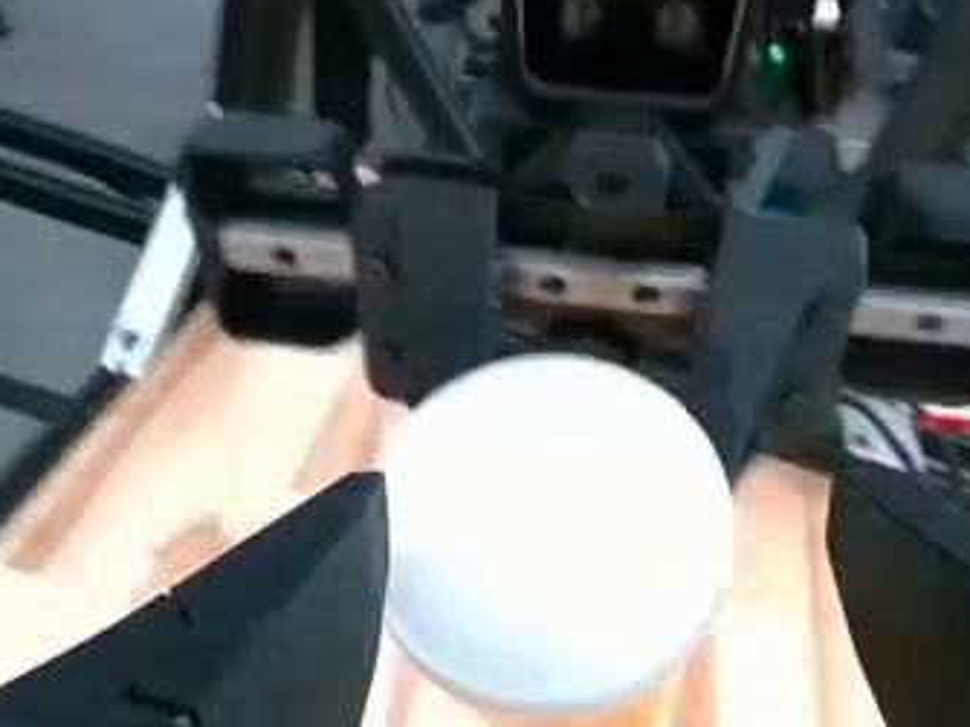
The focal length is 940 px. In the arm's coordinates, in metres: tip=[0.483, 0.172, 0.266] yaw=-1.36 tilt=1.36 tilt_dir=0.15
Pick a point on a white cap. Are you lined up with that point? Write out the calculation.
White cap: at (557, 479)
Spot straight below the gripper: (629, 520)
Offset right in the image ≈ -0.008 m
Offset up in the image ≈ 0.004 m
Image right, in the arm's axes = (cos(yaw), sin(yaw)) = (cos(-1.36), sin(-1.36)) = (0.209, -0.978)
Image up, in the arm's axes = (-sin(yaw), cos(yaw)) = (0.978, 0.209)
Move = offset right × image right + offset up × image up = -0.008 × (0.209, -0.978) + 0.004 × (0.978, 0.209) = (0.002, 0.009) m
Goal = tip + move = (0.483, 0.172) + (0.002, 0.009) = (0.485, 0.181) m
Length of the move = √(0.002² + 0.009²) = 0.009 m
Lined up (within 0.02 m)? 0.009 < 0.02, so yes
